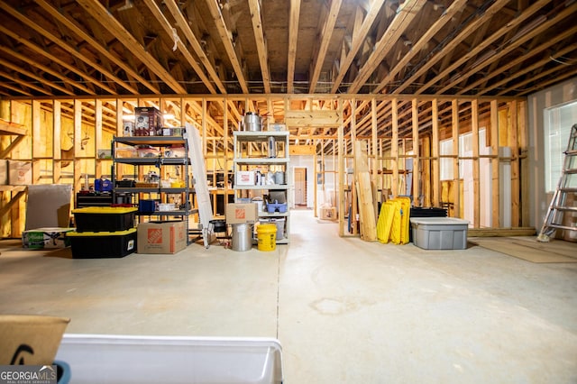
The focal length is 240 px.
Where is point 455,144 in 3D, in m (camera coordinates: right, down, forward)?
(3.92, -1.11, 5.57)

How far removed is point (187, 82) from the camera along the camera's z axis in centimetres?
510

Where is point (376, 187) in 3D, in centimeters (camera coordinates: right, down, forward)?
(195, -9, 527)

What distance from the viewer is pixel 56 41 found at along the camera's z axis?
3.58 m

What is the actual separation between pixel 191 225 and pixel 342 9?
6.50 m

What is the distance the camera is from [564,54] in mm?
4285

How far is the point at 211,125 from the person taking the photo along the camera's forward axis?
8.57 meters

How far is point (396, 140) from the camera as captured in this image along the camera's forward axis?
5.44 metres

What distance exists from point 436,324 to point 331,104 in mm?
5535

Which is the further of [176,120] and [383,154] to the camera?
[383,154]

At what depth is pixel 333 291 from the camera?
7.81 ft

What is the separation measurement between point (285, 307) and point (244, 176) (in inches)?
115

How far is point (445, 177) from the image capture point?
8391 mm

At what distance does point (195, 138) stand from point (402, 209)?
165 inches

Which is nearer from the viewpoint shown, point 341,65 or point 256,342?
point 256,342

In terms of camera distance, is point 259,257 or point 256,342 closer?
point 256,342

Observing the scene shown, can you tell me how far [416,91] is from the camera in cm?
548

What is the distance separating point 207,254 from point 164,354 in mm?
3399

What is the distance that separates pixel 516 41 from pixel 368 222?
12.2ft

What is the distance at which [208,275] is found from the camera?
2.85 metres

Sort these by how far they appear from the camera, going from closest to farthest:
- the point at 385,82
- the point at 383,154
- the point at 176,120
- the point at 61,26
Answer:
1. the point at 61,26
2. the point at 385,82
3. the point at 176,120
4. the point at 383,154

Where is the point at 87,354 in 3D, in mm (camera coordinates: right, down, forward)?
(-519, 419, 612)

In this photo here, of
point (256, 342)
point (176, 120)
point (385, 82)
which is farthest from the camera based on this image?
point (176, 120)
